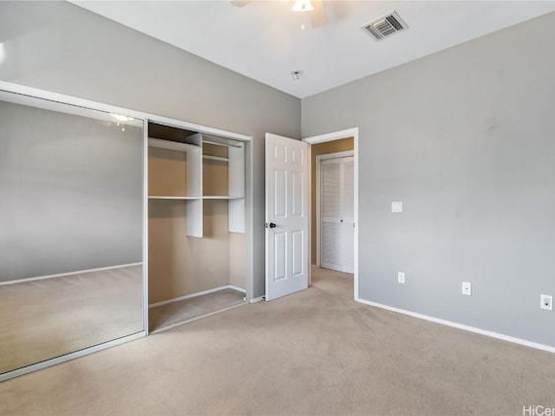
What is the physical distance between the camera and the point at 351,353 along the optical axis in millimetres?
2336

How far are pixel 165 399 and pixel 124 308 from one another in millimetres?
1182

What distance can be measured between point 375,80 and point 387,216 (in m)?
1.62

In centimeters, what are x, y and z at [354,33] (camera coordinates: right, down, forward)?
(71, -159, 263)

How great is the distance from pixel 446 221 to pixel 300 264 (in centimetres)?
192

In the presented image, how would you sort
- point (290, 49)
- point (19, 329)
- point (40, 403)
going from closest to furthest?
point (40, 403), point (19, 329), point (290, 49)

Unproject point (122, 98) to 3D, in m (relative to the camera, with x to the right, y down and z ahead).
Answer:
(-1.34, -0.95, 2.60)

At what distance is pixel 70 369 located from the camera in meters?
2.21

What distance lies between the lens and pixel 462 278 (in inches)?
109

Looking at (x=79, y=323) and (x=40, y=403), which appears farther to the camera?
(x=79, y=323)

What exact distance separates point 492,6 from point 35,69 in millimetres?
3489

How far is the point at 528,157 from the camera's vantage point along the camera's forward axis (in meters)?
2.39

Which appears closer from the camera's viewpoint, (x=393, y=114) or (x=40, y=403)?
(x=40, y=403)

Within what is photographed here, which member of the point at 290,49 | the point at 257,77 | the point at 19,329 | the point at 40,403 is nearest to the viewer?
the point at 40,403

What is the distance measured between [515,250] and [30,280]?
3956mm

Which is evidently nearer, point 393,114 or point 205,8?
point 205,8

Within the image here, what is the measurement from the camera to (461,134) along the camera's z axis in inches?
108

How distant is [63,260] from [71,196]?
523 mm

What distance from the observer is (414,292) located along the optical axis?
3.10m

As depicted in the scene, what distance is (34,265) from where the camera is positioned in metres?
2.31

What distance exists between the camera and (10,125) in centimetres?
218

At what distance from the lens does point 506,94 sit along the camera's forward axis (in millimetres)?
2495

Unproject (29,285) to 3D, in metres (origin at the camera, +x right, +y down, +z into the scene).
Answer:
(-1.87, 0.59, 2.31)
